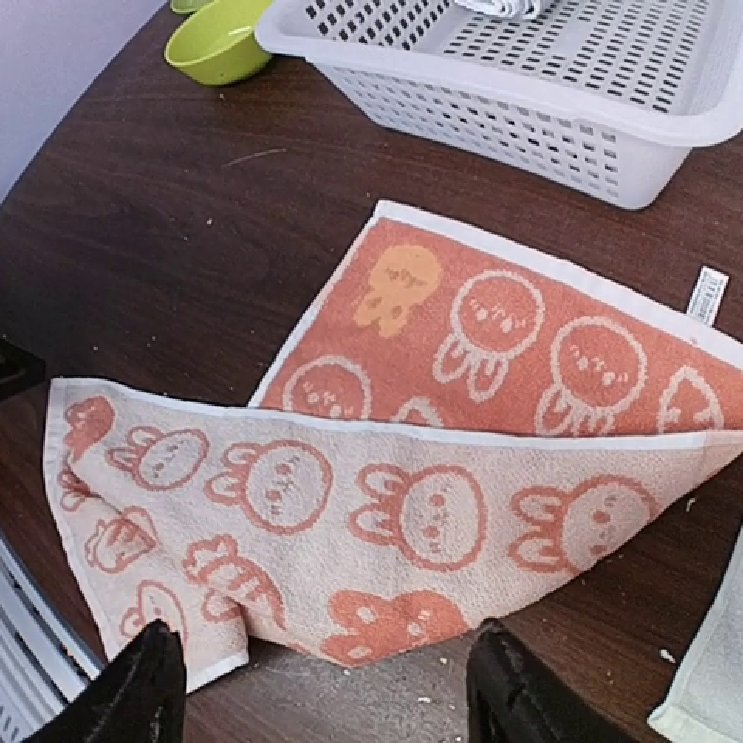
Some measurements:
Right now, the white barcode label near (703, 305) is 9.5 in from the gripper tips.
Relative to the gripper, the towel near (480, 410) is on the right.
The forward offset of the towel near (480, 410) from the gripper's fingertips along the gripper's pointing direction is 6.0 in.
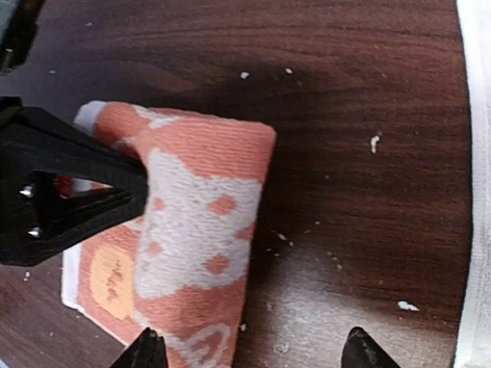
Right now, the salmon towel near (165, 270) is 1.5 in from the gripper tips.
